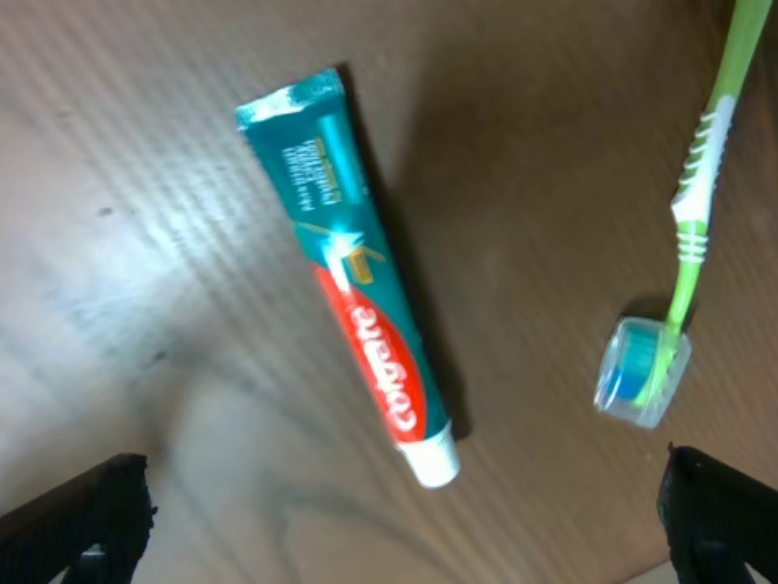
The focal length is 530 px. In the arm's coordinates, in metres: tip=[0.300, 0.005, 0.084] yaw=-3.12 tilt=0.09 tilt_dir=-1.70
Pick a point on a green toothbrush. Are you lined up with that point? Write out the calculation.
Green toothbrush: pixel (647, 349)
Going straight down, the gripper lands at: (389, 308)
Gap right in the picture ≈ 0.089 m
Gap up in the picture ≈ -0.016 m
Picture right, in the arm's axes = (cos(yaw), sin(yaw)) = (cos(-3.12), sin(-3.12)) = (-1.000, -0.022)
Picture up, in the arm's axes = (-sin(yaw), cos(yaw)) = (0.022, -1.000)
Move = gap right · picture right + gap up · picture up = 0.089 · (-1.000, -0.022) + (-0.016) · (0.022, -1.000) = (-0.089, 0.014) m
Goal = tip + move = (0.300, 0.005) + (-0.089, 0.014) = (0.211, 0.019) m
Length of the move = √((-0.089)² + 0.014²) = 0.090 m
Lined up (within 0.02 m)? 0.090 ≥ 0.02, so no
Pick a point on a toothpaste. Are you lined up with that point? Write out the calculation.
Toothpaste: pixel (295, 124)
Going straight down, the gripper lands at: (389, 308)
Gap right in the picture ≈ -0.028 m
Gap up in the picture ≈ 0.057 m
Picture right, in the arm's axes = (cos(yaw), sin(yaw)) = (cos(-3.12), sin(-3.12)) = (-1.000, -0.022)
Picture up, in the arm's axes = (-sin(yaw), cos(yaw)) = (0.022, -1.000)
Move = gap right · picture right + gap up · picture up = -0.028 · (-1.000, -0.022) + 0.057 · (0.022, -1.000) = (0.029, -0.056) m
Goal = tip + move = (0.300, 0.005) + (0.029, -0.056) = (0.329, -0.051) m
Length of the move = √(0.029² + (-0.056)²) = 0.063 m
Lined up (within 0.02 m)? 0.063 ≥ 0.02, so no
